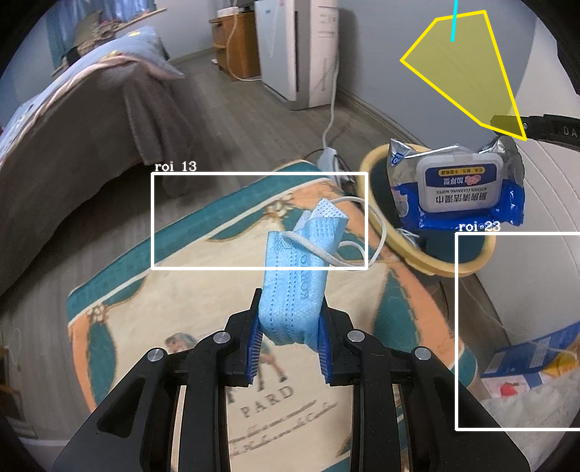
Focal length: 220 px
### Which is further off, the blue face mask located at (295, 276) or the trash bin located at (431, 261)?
the trash bin

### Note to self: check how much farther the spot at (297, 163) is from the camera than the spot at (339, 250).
8.6 cm

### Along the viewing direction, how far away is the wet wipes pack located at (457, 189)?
18.1 cm

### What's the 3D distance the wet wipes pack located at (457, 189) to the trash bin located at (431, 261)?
9.3 cm

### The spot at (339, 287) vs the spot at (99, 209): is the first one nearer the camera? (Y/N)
Y

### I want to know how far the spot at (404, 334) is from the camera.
21.4 cm

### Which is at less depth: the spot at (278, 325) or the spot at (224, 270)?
the spot at (278, 325)

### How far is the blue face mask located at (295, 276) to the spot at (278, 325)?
2.4 cm

